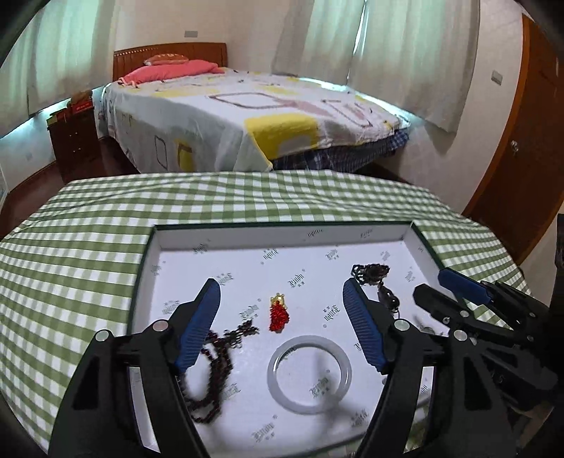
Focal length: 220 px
1. Can you see whether the shallow white box near x=282, y=230 or the spot at x=449, y=319 is farther from the camera?
The shallow white box near x=282, y=230 is more distant.
2. how far behind the spot at x=353, y=189, depth-wise, is the spot at x=444, y=190?
That's about 88.9 cm.
3. What's the z-distance of the bed near x=247, y=116 from the camera?
The bed near x=247, y=116 sits about 40.8 cm away.
4. Is the spot at x=404, y=74 at a shallower depth than the spot at x=445, y=217? Yes or no?
no
5. Give me the range from the camera to the spot at x=200, y=81.
Estimated at 98.2 cm.
6. Please tell me the depth of the spot at x=226, y=410 as seen from the camera.
Somewhere near 11.6 cm.
